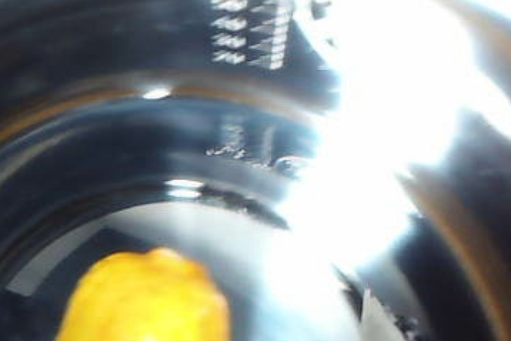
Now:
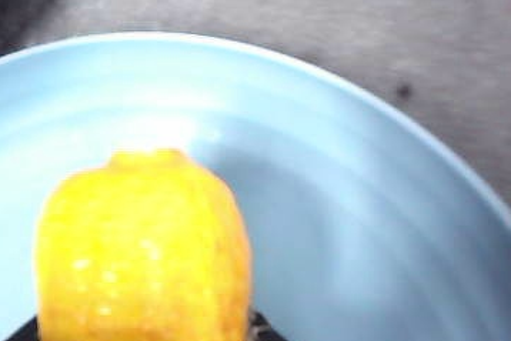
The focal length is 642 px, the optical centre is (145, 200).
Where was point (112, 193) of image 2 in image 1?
moved
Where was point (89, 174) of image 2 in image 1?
moved
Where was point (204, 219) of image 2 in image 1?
moved
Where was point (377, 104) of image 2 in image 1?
out of view
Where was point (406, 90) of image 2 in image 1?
out of view
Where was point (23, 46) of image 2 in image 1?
out of view
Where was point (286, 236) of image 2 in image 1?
out of view
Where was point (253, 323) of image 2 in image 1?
on the gripper
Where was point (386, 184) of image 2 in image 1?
out of view
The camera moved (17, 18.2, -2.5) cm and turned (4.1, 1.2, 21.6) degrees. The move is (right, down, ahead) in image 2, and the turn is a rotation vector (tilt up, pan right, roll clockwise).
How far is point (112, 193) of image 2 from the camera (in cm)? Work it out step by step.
In image 1: it moved, so can't triangulate
Estimated depth: about 10.5 cm
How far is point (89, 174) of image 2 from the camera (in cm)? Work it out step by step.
In image 1: it moved, so can't triangulate
Estimated depth: about 11.2 cm
